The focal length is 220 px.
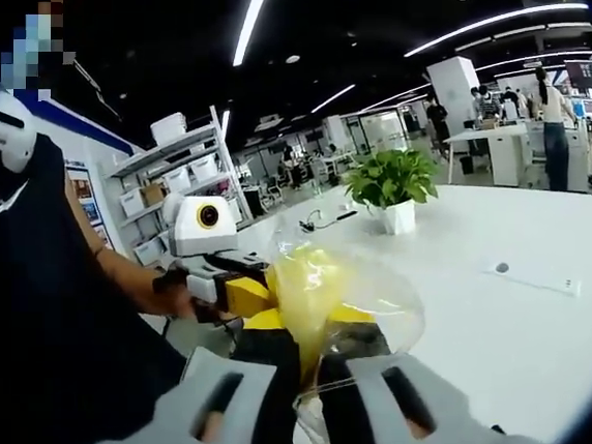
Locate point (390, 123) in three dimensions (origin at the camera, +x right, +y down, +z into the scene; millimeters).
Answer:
(2368, -2469, 4730)

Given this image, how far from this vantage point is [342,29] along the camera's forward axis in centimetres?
212.9

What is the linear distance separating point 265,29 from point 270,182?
3.91m

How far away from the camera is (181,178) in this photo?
6.613 ft

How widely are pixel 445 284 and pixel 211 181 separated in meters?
2.12

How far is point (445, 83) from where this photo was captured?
323.3 centimetres

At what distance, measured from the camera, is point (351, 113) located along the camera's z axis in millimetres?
5038

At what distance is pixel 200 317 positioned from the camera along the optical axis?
0.781ft

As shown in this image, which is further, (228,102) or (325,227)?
(228,102)

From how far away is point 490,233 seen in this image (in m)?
0.48

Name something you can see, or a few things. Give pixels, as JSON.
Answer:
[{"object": "crinkled clear bag", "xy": [377, 300]}]

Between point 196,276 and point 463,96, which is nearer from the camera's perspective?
point 196,276

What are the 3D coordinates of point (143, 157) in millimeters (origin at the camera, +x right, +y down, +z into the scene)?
(-1678, -660, 1877)

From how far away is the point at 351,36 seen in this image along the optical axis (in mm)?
2353

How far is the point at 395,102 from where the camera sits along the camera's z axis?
4.69m

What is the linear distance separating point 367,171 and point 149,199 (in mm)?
2244

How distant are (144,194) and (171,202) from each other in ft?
7.61

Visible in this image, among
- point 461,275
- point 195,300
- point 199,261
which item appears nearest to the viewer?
point 199,261
